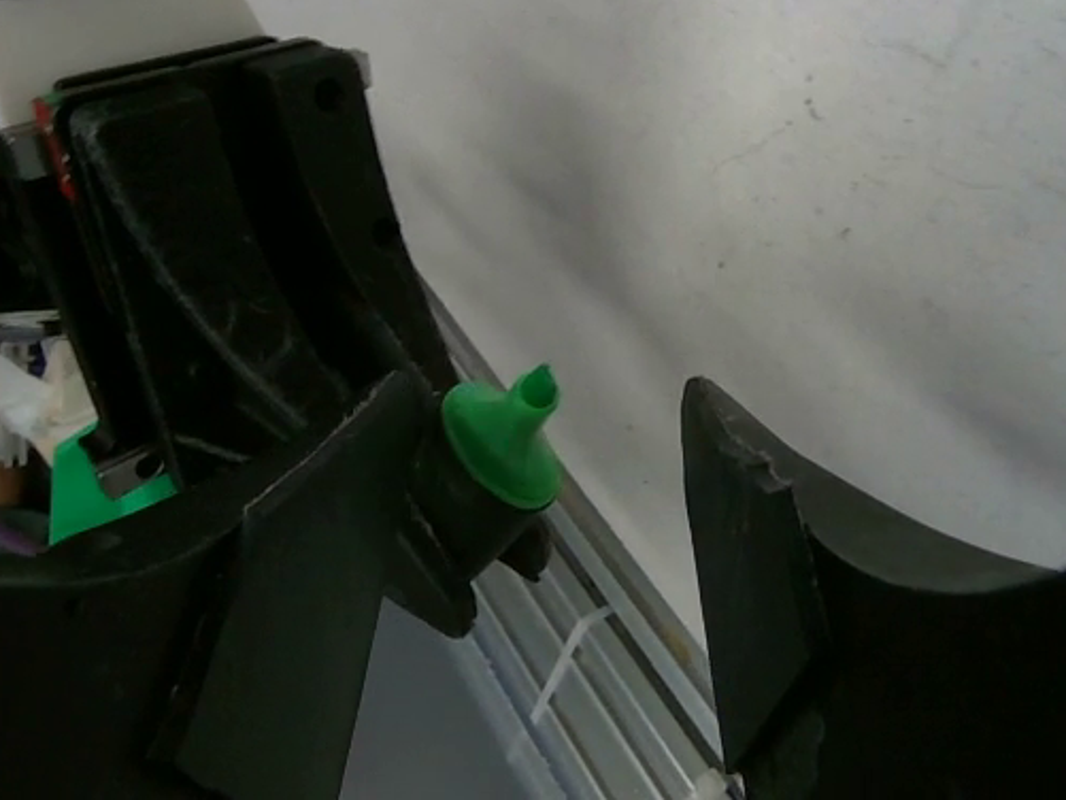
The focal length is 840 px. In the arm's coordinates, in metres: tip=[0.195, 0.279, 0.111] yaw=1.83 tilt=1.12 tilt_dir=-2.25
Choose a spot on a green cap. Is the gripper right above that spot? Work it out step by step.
Green cap: at (492, 426)
Going straight down, the gripper lands at: (546, 394)
Gap right in the image ≈ 0.002 m
Gap up in the image ≈ -0.004 m
Image right, in the arm's axes = (cos(yaw), sin(yaw)) = (cos(1.83), sin(1.83)) = (-0.256, 0.967)
Image up, in the arm's axes = (-sin(yaw), cos(yaw)) = (-0.967, -0.256)
Move = gap right × image right + gap up × image up = 0.002 × (-0.256, 0.967) + (-0.004) × (-0.967, -0.256) = (0.003, 0.003) m
Goal = tip + move = (0.195, 0.279) + (0.003, 0.003) = (0.198, 0.282) m
Distance to move = √(0.003² + 0.003²) = 0.004 m
Lined up (within 0.02 m)? 0.004 < 0.02, so yes
